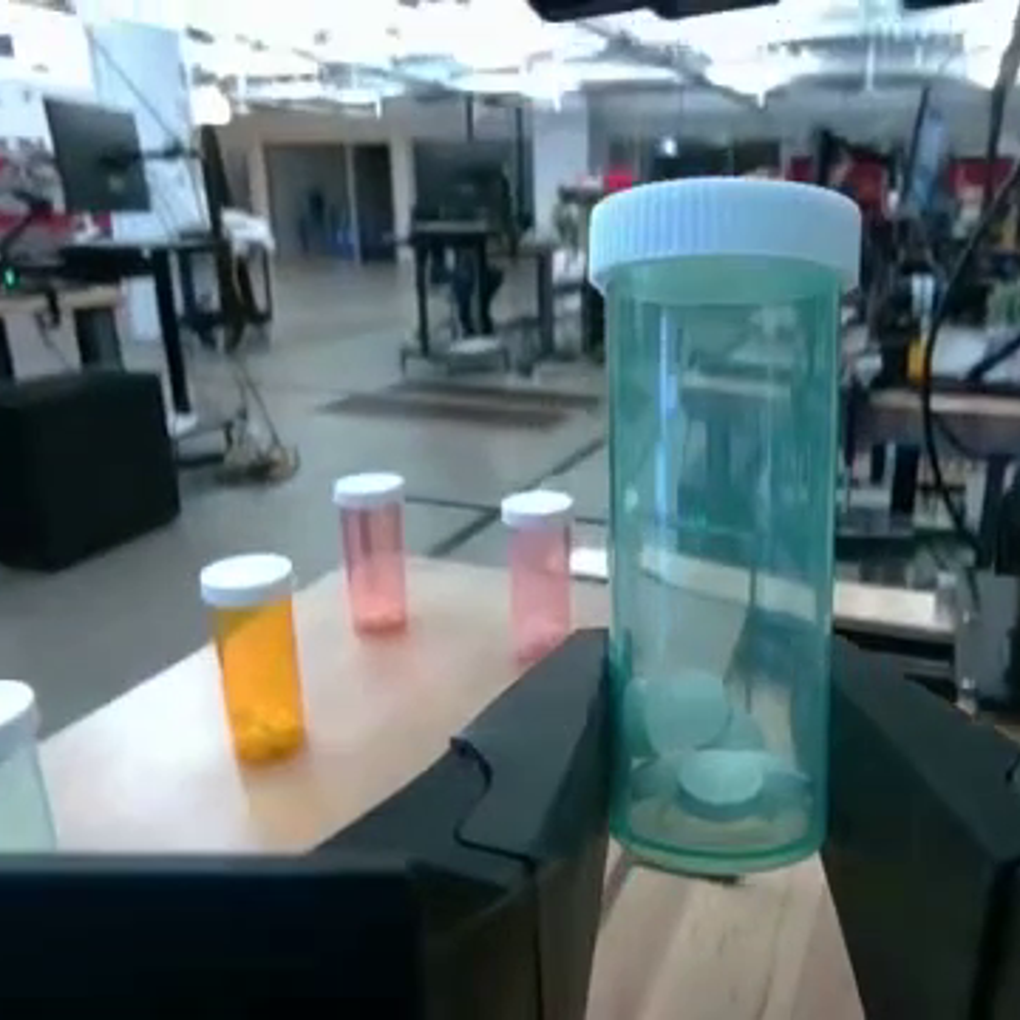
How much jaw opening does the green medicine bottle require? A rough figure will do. 0.02 m
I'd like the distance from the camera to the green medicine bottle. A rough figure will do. 0.09 m
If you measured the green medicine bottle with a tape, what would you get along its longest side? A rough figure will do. 0.07 m
